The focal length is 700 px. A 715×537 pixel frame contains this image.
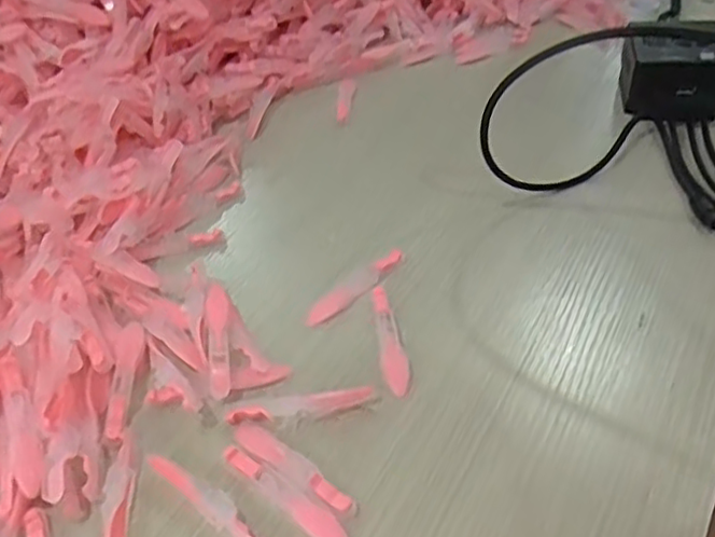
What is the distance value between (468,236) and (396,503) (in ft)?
0.676

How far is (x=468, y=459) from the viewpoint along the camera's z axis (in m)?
0.346

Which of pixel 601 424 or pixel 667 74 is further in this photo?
pixel 667 74

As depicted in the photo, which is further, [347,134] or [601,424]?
[347,134]

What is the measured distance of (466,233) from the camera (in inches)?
18.95

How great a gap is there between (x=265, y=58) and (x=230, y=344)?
0.343m

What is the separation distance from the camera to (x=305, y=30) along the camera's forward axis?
68.2cm

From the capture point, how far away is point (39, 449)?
348 mm

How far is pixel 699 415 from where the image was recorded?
13.61 inches

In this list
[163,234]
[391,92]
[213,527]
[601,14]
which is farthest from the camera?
[601,14]

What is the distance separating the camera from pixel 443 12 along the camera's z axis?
757 mm

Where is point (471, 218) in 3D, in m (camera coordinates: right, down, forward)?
(0.079, -0.035, 0.491)

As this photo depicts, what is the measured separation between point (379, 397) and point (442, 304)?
0.077 m

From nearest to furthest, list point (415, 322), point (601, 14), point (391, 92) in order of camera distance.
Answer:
1. point (415, 322)
2. point (391, 92)
3. point (601, 14)

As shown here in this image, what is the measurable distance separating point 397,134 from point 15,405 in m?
0.373

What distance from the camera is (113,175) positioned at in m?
0.516

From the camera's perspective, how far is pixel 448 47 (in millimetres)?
696

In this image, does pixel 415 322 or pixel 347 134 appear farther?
pixel 347 134

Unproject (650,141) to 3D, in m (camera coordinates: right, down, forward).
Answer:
(0.221, -0.095, 0.531)

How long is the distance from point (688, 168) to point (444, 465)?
0.304 m

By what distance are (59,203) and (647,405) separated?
1.263ft

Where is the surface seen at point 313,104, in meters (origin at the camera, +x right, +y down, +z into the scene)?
(-0.038, -0.144, 0.617)

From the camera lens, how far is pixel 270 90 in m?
0.644
